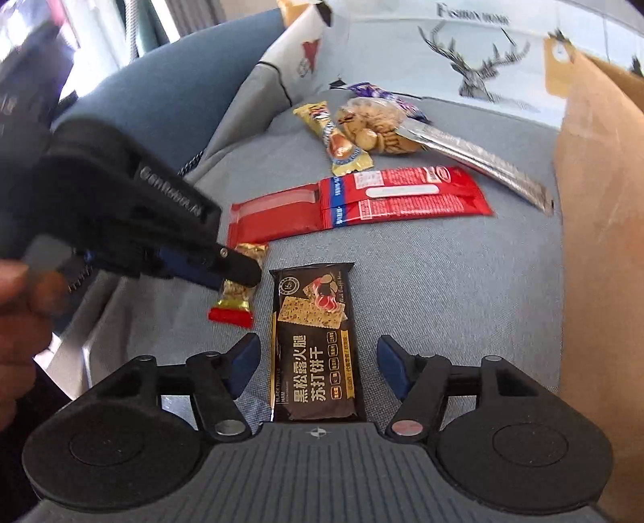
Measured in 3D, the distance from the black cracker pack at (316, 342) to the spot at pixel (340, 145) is 8.0 in.
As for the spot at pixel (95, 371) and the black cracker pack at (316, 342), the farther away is the spot at pixel (95, 371).
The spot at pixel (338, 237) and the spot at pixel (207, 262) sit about 4.1 in from each other.
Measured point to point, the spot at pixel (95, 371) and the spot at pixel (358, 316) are 7.7 in apart.
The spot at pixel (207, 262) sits 6.0 in from the camera.
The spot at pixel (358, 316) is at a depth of 7.1 in.
